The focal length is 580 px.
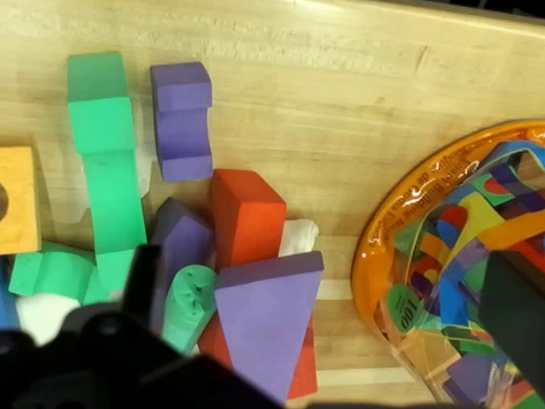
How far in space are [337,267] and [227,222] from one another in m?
0.181

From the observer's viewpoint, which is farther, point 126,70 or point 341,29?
point 341,29

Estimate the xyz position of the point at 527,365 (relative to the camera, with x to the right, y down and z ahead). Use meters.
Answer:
(0.059, 0.038, 0.143)

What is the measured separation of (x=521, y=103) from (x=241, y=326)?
1.037 feet

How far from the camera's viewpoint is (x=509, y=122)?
1.735 ft

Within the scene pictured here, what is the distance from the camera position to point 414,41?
0.458 metres

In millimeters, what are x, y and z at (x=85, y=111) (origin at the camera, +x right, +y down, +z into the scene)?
(-109, -54, 331)

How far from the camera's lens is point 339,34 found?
436mm

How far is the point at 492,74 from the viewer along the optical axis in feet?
1.631

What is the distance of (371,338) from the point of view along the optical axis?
0.653 meters

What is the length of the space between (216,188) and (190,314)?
10.5 centimetres

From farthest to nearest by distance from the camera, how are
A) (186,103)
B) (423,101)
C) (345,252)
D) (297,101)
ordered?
(345,252), (423,101), (297,101), (186,103)

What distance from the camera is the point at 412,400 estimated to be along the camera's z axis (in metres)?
0.748

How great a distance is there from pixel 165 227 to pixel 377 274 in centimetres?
21.5

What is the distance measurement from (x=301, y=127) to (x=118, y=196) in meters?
0.157

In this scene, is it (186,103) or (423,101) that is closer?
(186,103)

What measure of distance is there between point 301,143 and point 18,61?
0.734 ft

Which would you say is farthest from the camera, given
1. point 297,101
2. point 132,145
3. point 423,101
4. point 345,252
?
point 345,252

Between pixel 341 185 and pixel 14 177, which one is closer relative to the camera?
pixel 14 177

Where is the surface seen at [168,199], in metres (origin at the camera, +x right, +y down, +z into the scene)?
(-0.086, -0.004, 0.473)

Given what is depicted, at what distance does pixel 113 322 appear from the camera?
111 mm

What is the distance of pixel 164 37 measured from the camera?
397 mm

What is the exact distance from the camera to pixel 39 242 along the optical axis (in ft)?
1.299
